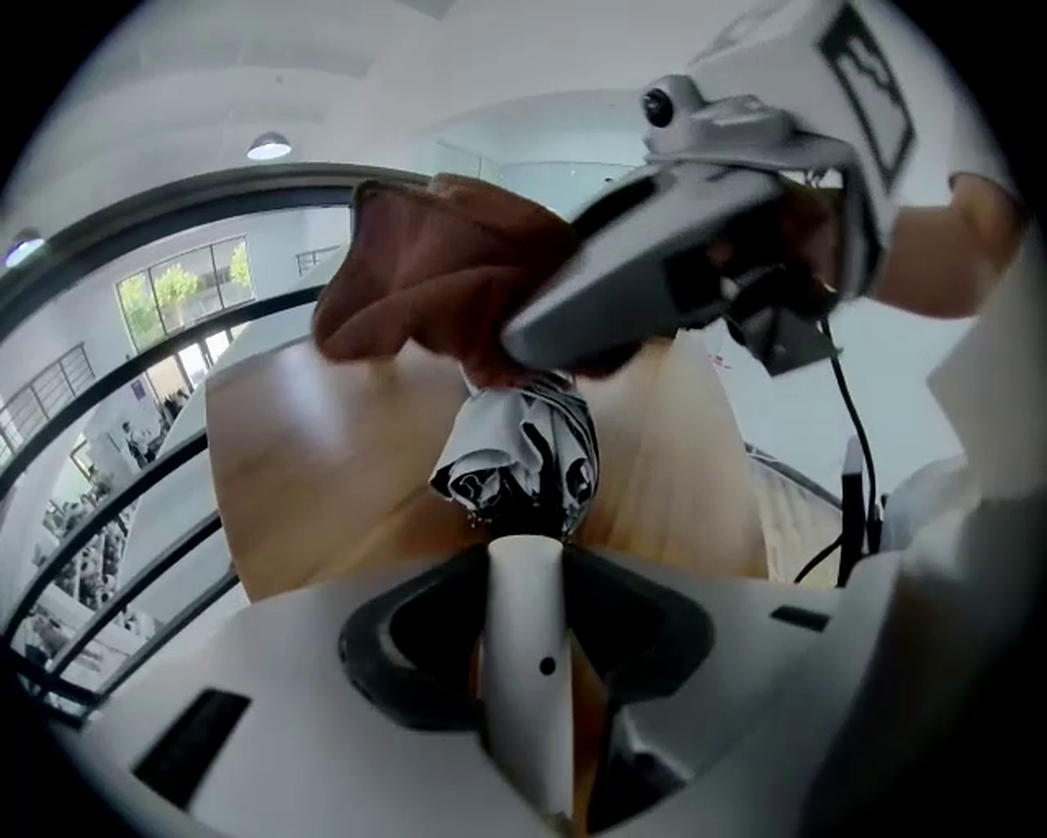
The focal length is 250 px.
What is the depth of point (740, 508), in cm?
15.8
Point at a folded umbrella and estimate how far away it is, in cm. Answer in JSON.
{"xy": [519, 455], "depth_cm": 8.3}
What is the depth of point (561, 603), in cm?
6.7
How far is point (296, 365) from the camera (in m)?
0.238
